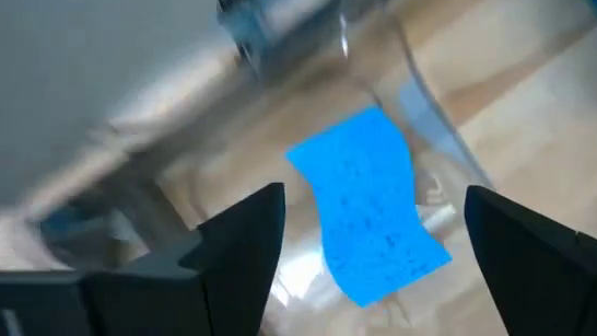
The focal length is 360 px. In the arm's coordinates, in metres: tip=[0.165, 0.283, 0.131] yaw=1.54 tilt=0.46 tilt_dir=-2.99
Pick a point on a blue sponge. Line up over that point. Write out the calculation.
Blue sponge: pixel (370, 210)
Where the gripper would land: (383, 192)
Gap right in the picture ≈ -0.009 m
Gap up in the picture ≈ -0.010 m
Picture right, in the arm's axes = (cos(yaw), sin(yaw)) = (cos(1.54), sin(1.54)) = (0.031, 1.000)
Picture up, in the arm's axes = (-sin(yaw), cos(yaw)) = (-1.000, 0.031)
Move = gap right × picture right + gap up × picture up = -0.009 × (0.031, 1.000) + (-0.010) × (-1.000, 0.031) = (0.010, -0.009) m
New position = tip + move = (0.165, 0.283) + (0.010, -0.009) = (0.175, 0.274) m
Length of the move = √(0.010² + (-0.009)²) = 0.013 m
Lined up before moving (within 0.02 m)? 0.013 < 0.02, so yes
